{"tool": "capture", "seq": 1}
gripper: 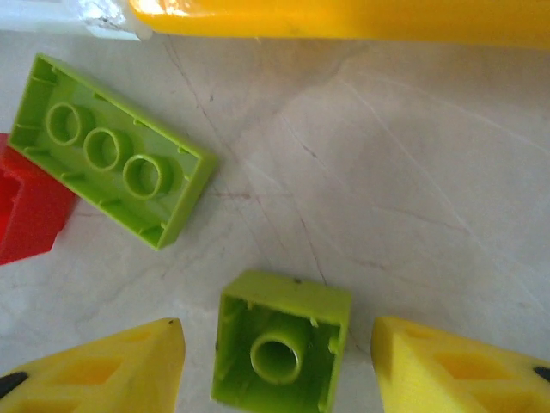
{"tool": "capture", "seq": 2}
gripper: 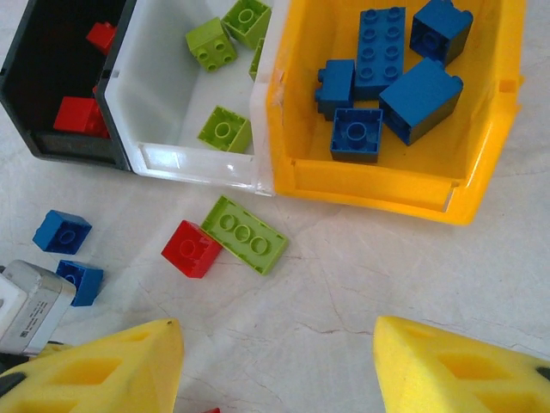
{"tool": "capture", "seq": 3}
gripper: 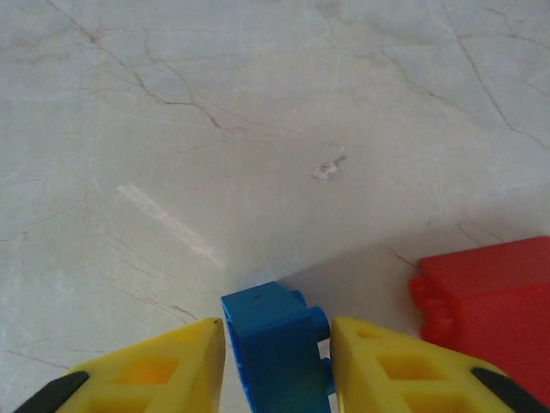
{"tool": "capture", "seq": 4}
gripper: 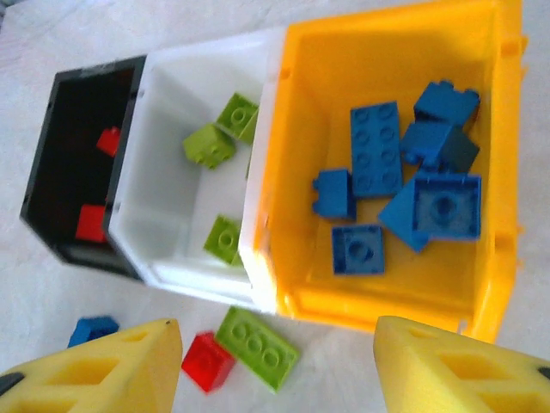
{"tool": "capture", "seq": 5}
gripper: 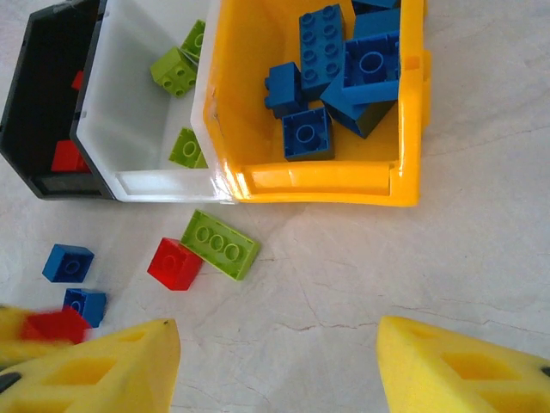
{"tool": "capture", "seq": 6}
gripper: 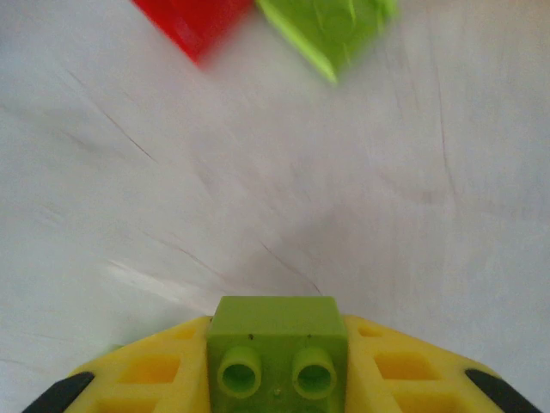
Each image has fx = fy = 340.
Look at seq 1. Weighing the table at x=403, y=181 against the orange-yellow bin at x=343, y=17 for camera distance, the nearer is the orange-yellow bin.
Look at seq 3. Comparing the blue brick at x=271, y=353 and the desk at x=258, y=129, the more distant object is the desk.
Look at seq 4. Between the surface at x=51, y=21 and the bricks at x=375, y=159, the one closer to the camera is the bricks at x=375, y=159.
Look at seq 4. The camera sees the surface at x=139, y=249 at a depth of 25.7 centimetres.
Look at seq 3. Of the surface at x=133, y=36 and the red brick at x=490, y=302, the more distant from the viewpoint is the surface at x=133, y=36.
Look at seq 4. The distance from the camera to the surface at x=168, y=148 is 27.7 centimetres.
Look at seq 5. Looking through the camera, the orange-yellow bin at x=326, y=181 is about 20.3 centimetres away.
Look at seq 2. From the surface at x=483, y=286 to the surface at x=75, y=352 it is 21.9 centimetres.
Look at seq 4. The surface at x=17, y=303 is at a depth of 40.7 centimetres.
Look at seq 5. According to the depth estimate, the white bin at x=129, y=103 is 28.8 centimetres from the camera.
